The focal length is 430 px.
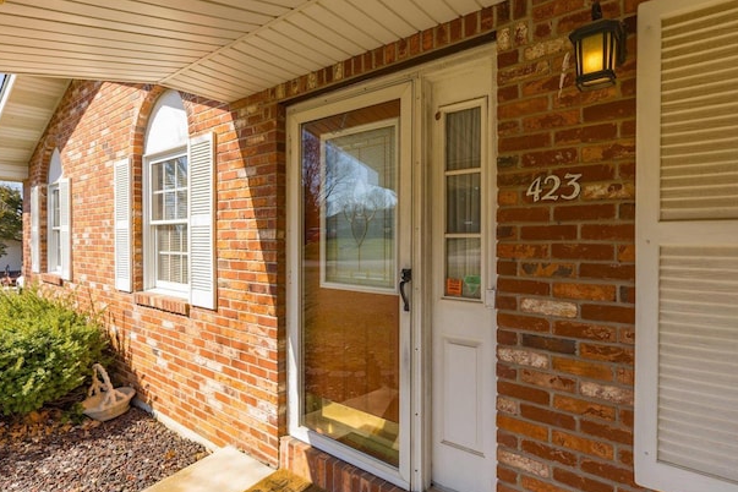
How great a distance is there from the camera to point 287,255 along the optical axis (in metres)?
3.08

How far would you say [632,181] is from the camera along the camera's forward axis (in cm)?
162

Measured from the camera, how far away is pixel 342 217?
284cm

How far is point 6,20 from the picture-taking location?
6.72ft

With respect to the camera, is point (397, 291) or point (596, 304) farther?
point (397, 291)

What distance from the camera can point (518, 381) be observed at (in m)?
1.93

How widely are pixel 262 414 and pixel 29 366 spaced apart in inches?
105

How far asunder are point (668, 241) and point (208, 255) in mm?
3118

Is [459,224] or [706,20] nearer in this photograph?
[706,20]

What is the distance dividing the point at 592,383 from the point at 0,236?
26.1 m

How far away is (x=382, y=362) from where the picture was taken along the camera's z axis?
263 centimetres

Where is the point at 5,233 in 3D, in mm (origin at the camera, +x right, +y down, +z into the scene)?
(-16986, -592, 20484)

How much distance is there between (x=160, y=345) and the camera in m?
4.19

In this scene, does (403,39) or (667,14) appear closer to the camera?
(667,14)

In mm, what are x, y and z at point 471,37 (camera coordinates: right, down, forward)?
(492, -996, 2069)

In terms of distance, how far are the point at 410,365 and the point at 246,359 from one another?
4.73ft

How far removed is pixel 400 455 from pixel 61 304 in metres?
5.22

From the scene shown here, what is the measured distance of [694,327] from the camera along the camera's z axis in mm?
1523

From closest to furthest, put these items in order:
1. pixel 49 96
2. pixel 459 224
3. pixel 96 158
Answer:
1. pixel 459 224
2. pixel 96 158
3. pixel 49 96

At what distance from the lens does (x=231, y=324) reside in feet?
11.0

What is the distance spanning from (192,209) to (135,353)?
1.94 meters

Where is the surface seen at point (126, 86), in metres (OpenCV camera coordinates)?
(-2.64, -1.74, 4.78)

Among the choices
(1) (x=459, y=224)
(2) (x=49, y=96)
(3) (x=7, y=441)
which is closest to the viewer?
(1) (x=459, y=224)
